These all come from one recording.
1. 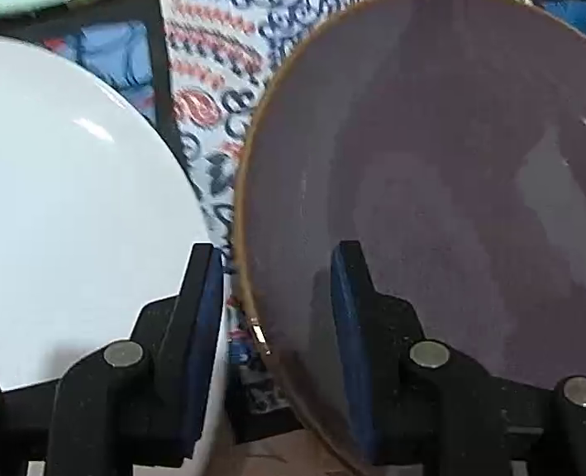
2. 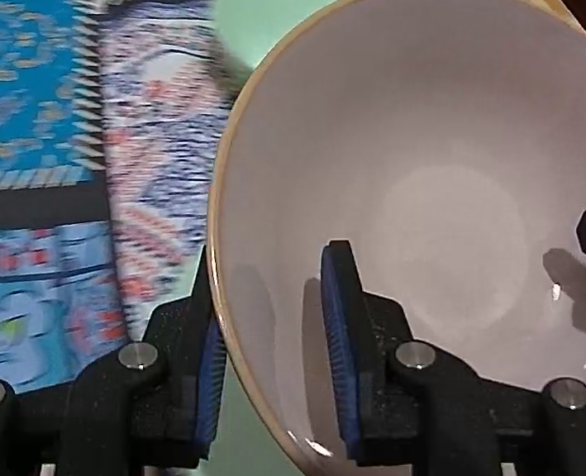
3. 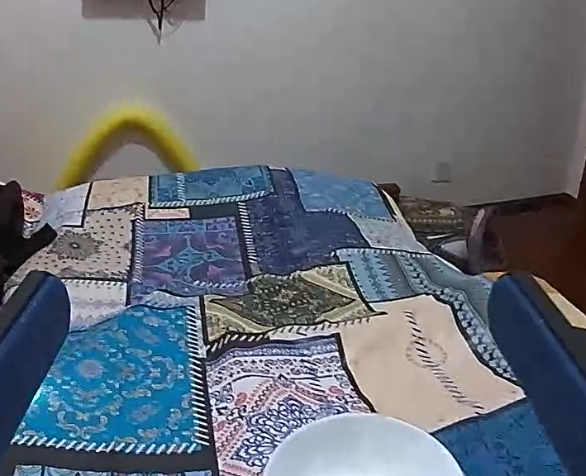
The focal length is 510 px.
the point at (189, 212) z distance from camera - 94 centimetres
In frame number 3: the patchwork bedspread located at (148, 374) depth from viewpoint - 54 centimetres
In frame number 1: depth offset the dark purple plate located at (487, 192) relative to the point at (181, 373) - 7 centimetres
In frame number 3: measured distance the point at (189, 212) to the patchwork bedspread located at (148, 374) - 45 centimetres
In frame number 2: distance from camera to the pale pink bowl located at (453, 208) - 15 centimetres
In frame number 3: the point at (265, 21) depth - 154 centimetres
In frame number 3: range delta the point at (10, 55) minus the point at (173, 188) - 37 centimetres
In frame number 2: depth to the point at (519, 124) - 14 centimetres
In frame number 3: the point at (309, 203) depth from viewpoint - 96 centimetres
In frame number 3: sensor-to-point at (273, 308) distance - 67 centimetres
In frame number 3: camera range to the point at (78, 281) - 72 centimetres
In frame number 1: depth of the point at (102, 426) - 7 centimetres
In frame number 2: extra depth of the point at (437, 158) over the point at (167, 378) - 7 centimetres
